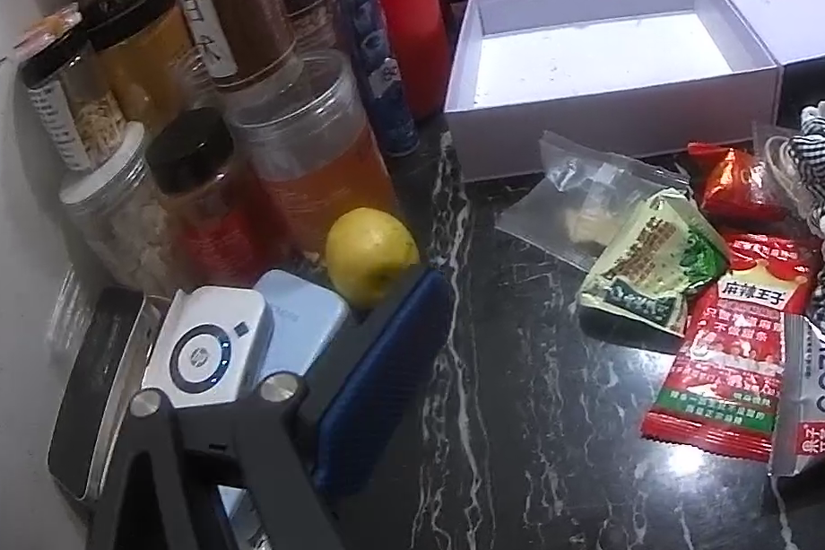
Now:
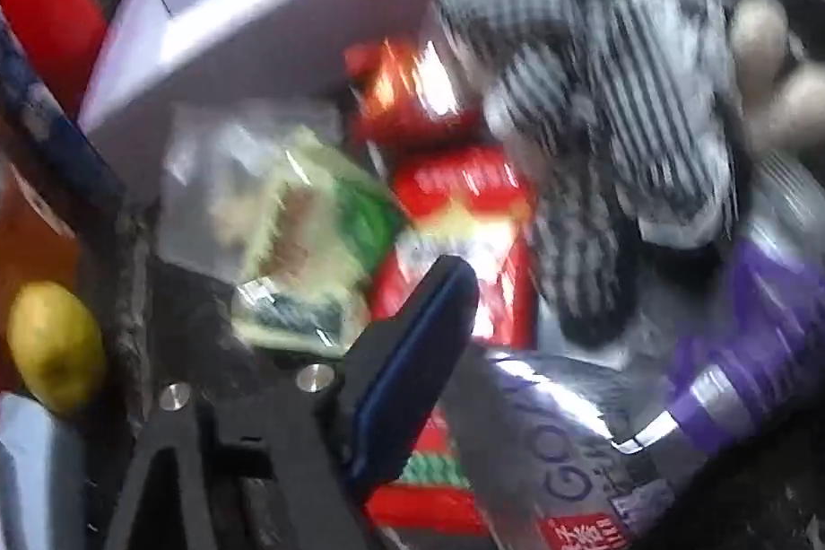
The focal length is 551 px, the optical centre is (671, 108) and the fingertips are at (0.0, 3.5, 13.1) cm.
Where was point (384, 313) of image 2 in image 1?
[703, 316]
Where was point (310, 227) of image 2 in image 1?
[662, 251]
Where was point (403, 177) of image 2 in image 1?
[727, 236]
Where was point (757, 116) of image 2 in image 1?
out of view
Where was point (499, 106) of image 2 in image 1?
out of view
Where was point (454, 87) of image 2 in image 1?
[771, 191]
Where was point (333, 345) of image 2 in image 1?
[662, 326]
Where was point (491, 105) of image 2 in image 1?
[824, 218]
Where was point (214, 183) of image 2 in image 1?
[588, 199]
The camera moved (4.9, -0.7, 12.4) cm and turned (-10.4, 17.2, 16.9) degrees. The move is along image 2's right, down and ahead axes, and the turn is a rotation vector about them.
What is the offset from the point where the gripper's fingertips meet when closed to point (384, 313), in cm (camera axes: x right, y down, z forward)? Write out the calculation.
In image 1: (703, 316)
Lens distortion: too large to triangulate
Depth ≈ 14.8 cm
Right of the camera ≈ -9.1 cm
Down from the camera ≈ 6.4 cm
From the fingertips = (right, down, depth) − fingertips = (-9.1, 6.4, 14.8) − (0.0, 3.5, 13.1) = (-9.1, 2.9, 1.7) cm
Is that point where the fingertips would close? no
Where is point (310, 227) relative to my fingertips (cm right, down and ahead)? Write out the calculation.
In image 1: (662, 251)
Lens distortion: too large to triangulate
Depth ≈ 15.4 cm
Right of the camera ≈ -12.2 cm
Down from the camera ≈ 4.0 cm
From the fingertips = (right, down, depth) − fingertips = (-12.2, 4.0, 15.4) − (0.0, 3.5, 13.1) = (-12.2, 0.5, 2.3) cm
Is that point where the fingertips would close? no
